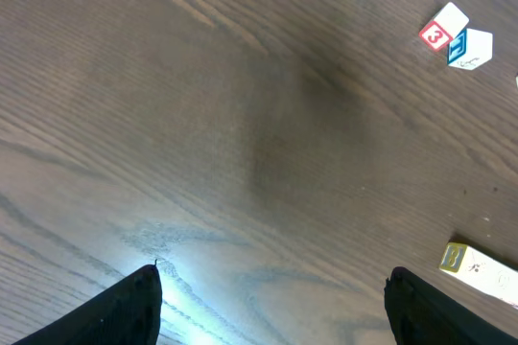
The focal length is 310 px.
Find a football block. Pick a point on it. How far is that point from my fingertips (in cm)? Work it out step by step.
Where the fingertips would meet: pixel (271, 283), depth: about 9.5 cm
Football block: pixel (448, 22), depth: about 32.0 cm
Forward = object depth - fingertip depth = 32.0 - 9.5 = 22.5 cm
Right of the fingertips: about 18.1 cm
Down from the fingertips: about -19.0 cm
Total distance = sqrt(forward^2 + right^2 + down^2) = sqrt(22.5^2 + 18.1^2 + (-19.0)^2) = 34.6 cm
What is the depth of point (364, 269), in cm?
31.2
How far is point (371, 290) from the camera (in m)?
0.311
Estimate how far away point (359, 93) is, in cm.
33.2
